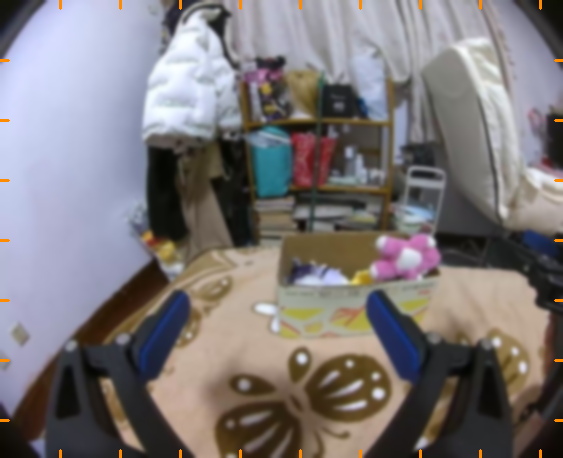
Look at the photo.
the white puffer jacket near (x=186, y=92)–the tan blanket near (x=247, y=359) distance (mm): 817
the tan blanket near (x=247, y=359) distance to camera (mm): 277
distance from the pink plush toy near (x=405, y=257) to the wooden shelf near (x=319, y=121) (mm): 784
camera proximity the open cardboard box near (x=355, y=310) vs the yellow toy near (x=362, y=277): open cardboard box
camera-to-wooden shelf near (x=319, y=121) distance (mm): 855
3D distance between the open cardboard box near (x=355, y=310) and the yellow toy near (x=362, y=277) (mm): 93
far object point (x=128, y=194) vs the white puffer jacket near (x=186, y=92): point (x=128, y=194)
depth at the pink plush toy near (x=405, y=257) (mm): 260
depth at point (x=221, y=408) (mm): 204
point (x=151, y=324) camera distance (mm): 72
